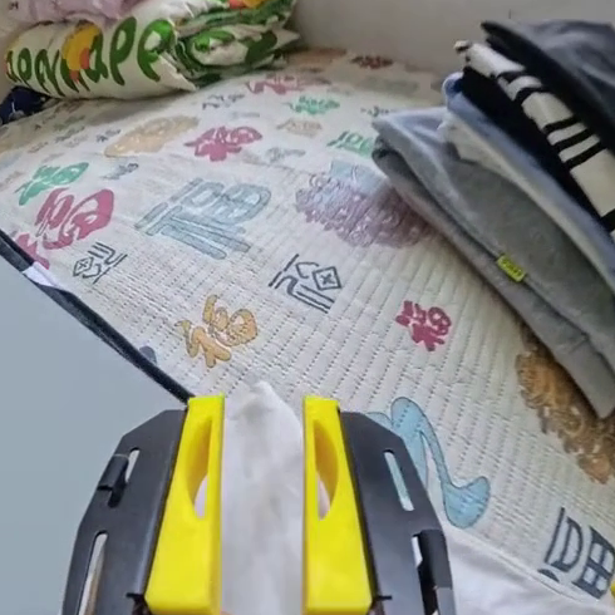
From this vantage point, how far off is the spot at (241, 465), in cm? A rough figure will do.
About 28 centimetres from the camera.
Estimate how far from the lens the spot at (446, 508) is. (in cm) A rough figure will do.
About 28 centimetres.
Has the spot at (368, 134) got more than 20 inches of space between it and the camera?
yep
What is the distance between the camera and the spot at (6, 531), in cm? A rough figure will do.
Around 22 centimetres.
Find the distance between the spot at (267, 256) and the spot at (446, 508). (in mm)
Roughly 378 millimetres in a straight line.
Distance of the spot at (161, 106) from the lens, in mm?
Its depth is about 1029 millimetres.
